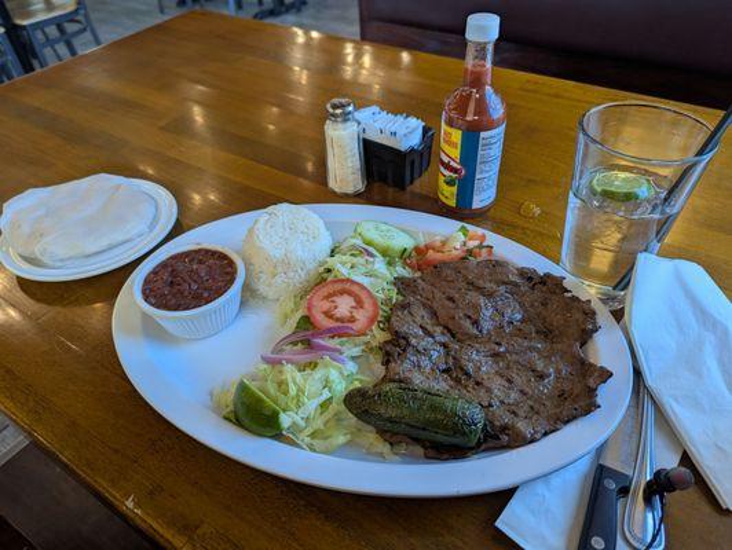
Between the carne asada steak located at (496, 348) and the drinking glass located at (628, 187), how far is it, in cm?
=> I'd say 14.5 cm.
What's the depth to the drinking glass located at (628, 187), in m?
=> Approximately 0.480 m.
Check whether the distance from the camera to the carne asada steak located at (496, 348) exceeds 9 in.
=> yes
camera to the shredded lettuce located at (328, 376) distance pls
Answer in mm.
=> The shredded lettuce located at (328, 376) sits about 454 mm away.
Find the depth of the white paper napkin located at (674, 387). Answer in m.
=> The camera is 0.426 m from the white paper napkin located at (674, 387).
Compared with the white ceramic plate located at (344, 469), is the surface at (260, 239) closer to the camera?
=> no
